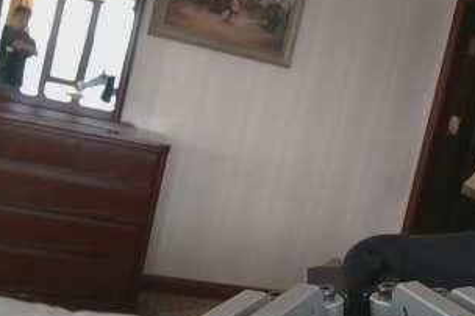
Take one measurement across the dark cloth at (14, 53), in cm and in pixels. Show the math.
Physical size ~ 28.8 cm
Endpoints: (7, 85), (20, 28)
Size in the image = sqrt((20 - 7)**2 + (85 - 28)**2) = 58 px
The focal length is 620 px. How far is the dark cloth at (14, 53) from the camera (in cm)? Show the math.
Depth = focal length * physical size / size in the image = 620 * 28.8 / 58 = 307.9 cm
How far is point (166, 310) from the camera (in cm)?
321.7
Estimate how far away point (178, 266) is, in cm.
348.0
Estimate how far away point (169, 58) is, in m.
3.333
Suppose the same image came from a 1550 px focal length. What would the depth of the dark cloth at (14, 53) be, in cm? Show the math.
Depth = focal length * physical size / size in the image = 1550 * 28.8 / 58 = 769.7 cm
